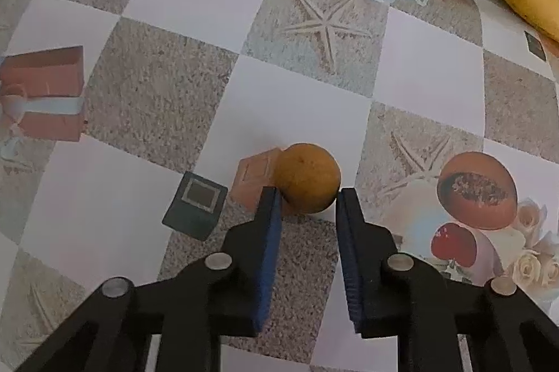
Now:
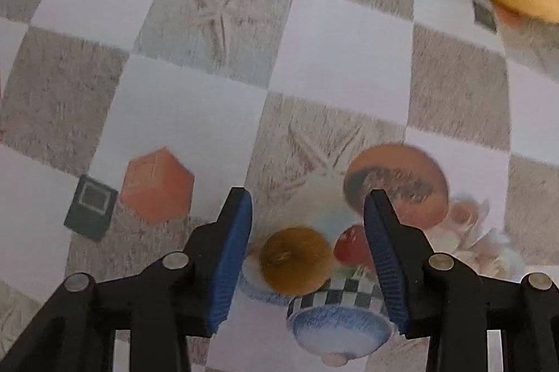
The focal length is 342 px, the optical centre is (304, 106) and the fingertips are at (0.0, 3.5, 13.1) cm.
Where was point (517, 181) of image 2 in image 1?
out of view
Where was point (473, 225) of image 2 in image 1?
[535, 227]
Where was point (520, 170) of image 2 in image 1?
out of view
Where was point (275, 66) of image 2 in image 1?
[376, 79]
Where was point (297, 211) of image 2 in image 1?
[400, 210]
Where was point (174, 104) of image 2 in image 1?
[286, 106]
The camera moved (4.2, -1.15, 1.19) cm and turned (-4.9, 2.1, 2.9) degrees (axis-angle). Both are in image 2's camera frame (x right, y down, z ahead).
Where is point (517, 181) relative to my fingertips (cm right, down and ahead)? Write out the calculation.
In image 1: out of view, so can't triangulate
Estimated depth ≈ 15.9 cm
Right of the camera ≈ 11.8 cm
Down from the camera ≈ 4.1 cm
From the fingertips = (right, down, depth) - fingertips = (11.8, 4.1, 15.9) - (0.0, 3.5, 13.1) = (11.8, 0.6, 2.8) cm
If I closed now, would that point be between the fingertips? no
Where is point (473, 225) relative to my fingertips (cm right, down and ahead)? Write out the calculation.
In image 1: (535, 227)
Lens distortion: too large to triangulate
Estimated depth ≈ 14.6 cm
Right of the camera ≈ 8.3 cm
Down from the camera ≈ 5.8 cm
From the fingertips = (right, down, depth) - fingertips = (8.3, 5.8, 14.6) - (0.0, 3.5, 13.1) = (8.3, 2.3, 1.5) cm
If I closed now, would that point be between the fingertips? no
